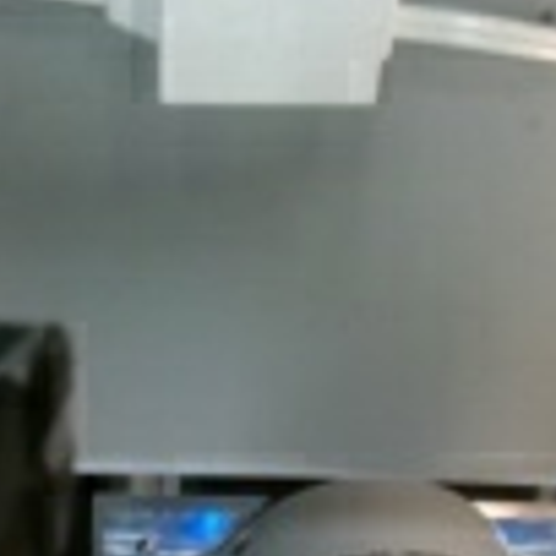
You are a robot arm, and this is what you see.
Estimate the distance that separates the white block at 275,19 and pixel 106,400. Tell me briefly.
Answer: The distance is about 0.114 m.
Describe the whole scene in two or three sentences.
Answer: A plain grey surface fills most of this blurry view, with a pale, blocky shape reaching in from the top edge. A dark object stands at the lower left. Along the bottom are a rounded grey shape and some blue and white areas, one with a bright blue glow.
Which is closer: the white block at 275,19, pixel 106,400? Tell me briefly.
Answer: It's the white block at 275,19.
Pick the farther one: pixel 275,460 or pixel 487,542. Tell me briefly.
Answer: I'd go with pixel 487,542.
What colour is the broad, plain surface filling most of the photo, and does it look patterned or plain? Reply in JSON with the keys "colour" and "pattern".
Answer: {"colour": "grey", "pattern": "plain"}
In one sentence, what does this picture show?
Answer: It is a blurry close view of a mostly bare grey surface, with a whitish blocky shape at the top, a dark object at the lower left, and a rounded grey shape between bluish patches at the bottom.
